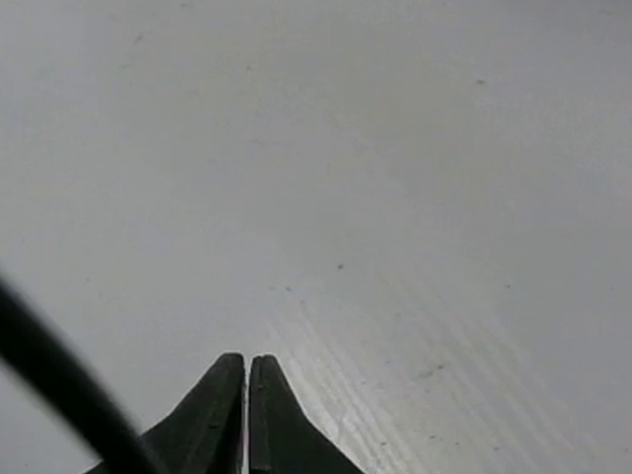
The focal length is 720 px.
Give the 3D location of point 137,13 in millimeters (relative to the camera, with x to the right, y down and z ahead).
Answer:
(-80, -99, 320)

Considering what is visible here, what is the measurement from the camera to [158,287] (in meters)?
0.231

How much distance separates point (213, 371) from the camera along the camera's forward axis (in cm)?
12.7

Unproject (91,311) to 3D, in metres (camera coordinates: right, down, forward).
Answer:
(-0.074, 0.025, 0.230)

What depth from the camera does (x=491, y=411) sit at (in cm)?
18.8

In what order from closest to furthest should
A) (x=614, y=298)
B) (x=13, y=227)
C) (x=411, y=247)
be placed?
1. (x=614, y=298)
2. (x=411, y=247)
3. (x=13, y=227)

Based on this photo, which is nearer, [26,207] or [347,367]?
[347,367]

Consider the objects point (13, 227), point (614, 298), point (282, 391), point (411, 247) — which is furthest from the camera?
point (13, 227)

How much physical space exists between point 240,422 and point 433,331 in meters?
0.107

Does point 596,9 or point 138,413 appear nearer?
point 138,413

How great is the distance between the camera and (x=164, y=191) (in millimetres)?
255

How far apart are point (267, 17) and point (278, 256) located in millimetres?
121

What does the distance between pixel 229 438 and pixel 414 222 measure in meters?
0.139

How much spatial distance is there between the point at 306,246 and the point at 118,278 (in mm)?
64

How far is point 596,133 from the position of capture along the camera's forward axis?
0.768ft

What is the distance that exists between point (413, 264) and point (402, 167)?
0.125 ft

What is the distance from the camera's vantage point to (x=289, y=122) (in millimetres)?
262

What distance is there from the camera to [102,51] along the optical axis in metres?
0.309

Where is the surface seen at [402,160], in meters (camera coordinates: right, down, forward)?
(0.028, -0.025, 0.243)

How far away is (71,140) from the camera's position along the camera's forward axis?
280 millimetres

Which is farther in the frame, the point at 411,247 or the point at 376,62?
the point at 376,62

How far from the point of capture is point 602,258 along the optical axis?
0.208m

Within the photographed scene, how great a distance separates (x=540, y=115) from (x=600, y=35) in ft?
0.139
